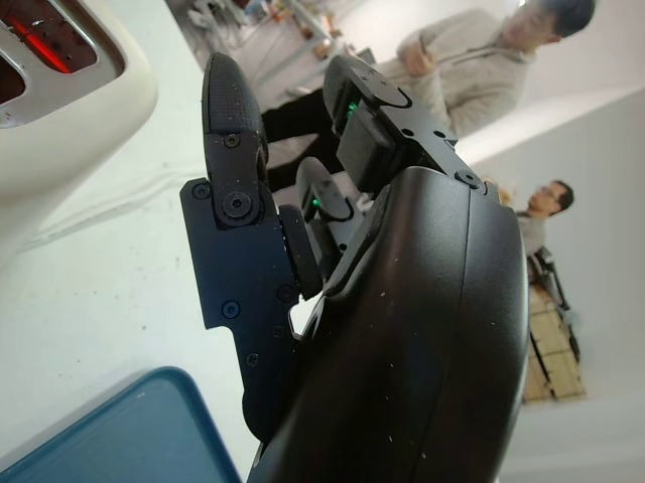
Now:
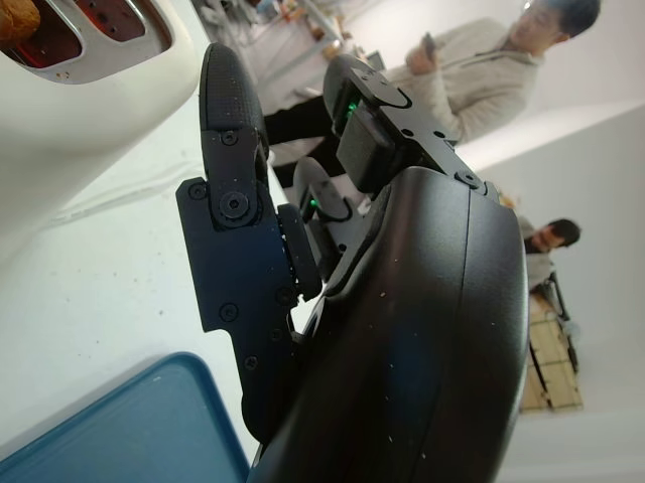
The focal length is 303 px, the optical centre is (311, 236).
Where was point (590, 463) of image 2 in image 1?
[595, 451]
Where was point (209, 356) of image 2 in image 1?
[194, 370]
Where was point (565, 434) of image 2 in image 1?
[570, 423]
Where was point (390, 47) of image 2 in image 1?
[381, 43]
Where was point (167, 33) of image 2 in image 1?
[121, 58]
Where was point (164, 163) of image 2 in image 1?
[145, 176]
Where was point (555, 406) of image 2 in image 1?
[559, 395]
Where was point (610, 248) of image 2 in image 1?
[608, 236]
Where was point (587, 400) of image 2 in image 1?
[590, 389]
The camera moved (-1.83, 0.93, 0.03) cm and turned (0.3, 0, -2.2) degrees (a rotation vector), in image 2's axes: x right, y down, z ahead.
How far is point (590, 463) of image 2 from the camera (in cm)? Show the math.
Same point in image 1: (595, 451)
Lens distortion: too large to triangulate
Estimated depth ≈ 227.0 cm
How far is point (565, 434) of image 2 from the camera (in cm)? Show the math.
Same point in image 1: (570, 423)
Lens distortion: too large to triangulate
Estimated depth ≈ 250.4 cm
